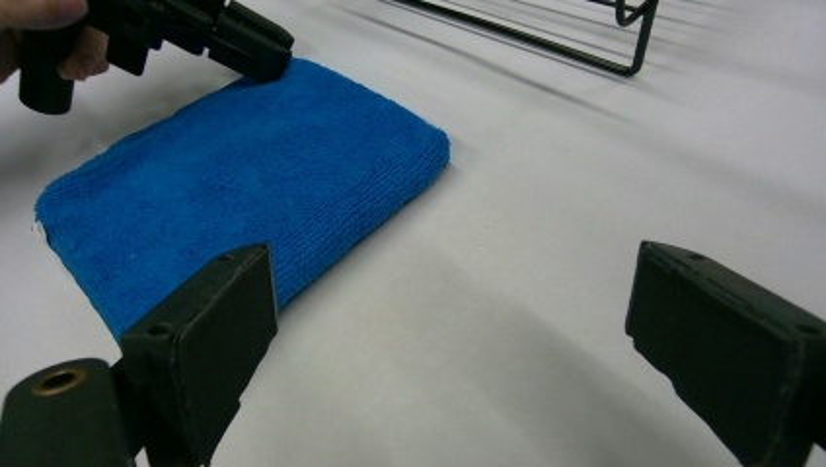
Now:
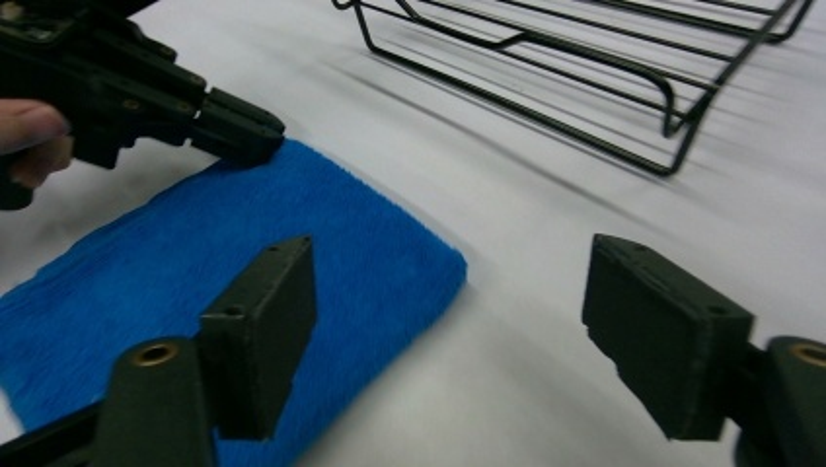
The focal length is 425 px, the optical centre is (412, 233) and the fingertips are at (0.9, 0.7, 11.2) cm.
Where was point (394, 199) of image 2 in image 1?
[388, 96]
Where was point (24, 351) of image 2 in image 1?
[72, 223]
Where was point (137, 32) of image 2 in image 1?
out of view
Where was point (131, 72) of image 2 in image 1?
out of view
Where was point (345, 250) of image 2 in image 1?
[347, 136]
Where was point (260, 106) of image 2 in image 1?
[271, 19]
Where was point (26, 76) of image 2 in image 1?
out of view
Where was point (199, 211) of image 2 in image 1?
[218, 118]
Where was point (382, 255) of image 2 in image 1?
[379, 140]
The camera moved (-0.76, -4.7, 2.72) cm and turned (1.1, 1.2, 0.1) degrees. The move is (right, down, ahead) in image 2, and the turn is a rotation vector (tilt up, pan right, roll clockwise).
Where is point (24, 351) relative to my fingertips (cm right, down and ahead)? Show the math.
In image 1: (72, 223)
Lens distortion: small
Corrected for the turn = (72, 223) rotated by (-1.1, -1.2, -0.1) degrees = (57, 232)
Disparity in y = 232 - 351 = -119 px
Pixels from centre = 232 - 233 = -1 px
Depth = (focal length * move down - pixels from centre * move ahead) / disparity = (425 * (-4.7) - (-1) * 2.72) / (-119) = (-1997.5 - (-2.72)) / (-119) = -1994.78 / (-119) = 16.8 cm
Right of the camera ~ -15.5 cm
Down from the camera ~ 4.7 cm
From the fingertips = (right, down, depth) - fingertips = (-15.5, 4.7, 16.8) - (0.9, 0.7, 11.2) = (-16.4, 4.0, 5.6) cm
Between the fingers? no
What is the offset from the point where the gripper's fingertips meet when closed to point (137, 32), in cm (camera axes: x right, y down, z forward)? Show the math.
In image 1: out of view, so can't triangulate
Estimated depth ~ 20.1 cm
Right of the camera ~ -13.2 cm
Down from the camera ~ -9.6 cm
From the fingertips = (right, down, depth) - fingertips = (-13.2, -9.6, 20.1) - (0.9, 0.7, 11.2) = (-14.1, -10.3, 8.9) cm
Between the fingers? no
